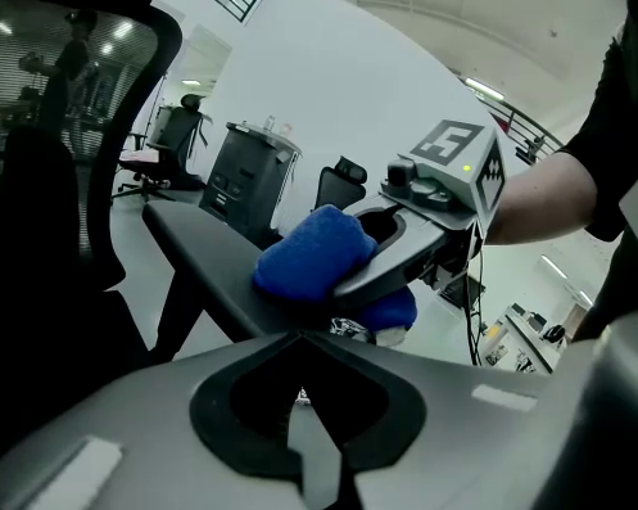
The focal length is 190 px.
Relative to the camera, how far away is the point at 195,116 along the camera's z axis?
4.559 ft

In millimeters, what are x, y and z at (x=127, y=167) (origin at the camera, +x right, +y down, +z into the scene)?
(-1570, -703, 1060)

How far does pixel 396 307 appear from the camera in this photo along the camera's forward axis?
0.17 meters

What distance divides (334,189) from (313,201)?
369 millimetres

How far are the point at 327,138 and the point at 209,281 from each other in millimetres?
1971

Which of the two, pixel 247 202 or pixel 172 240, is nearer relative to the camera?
pixel 172 240

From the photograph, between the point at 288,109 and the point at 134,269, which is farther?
the point at 288,109

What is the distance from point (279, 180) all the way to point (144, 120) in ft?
6.83

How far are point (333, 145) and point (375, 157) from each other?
0.42m

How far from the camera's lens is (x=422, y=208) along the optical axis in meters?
0.15

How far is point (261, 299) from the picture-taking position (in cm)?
13.8

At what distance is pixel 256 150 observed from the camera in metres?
1.25

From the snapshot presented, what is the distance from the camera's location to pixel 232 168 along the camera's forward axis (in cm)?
133.2

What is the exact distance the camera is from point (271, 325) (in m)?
0.12

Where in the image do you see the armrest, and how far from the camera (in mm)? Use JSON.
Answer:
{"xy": [208, 257], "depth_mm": 147}

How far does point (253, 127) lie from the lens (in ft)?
4.03

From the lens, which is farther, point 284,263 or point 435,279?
point 435,279

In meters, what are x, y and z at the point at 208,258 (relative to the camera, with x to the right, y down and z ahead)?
(-0.092, 0.004, 0.146)
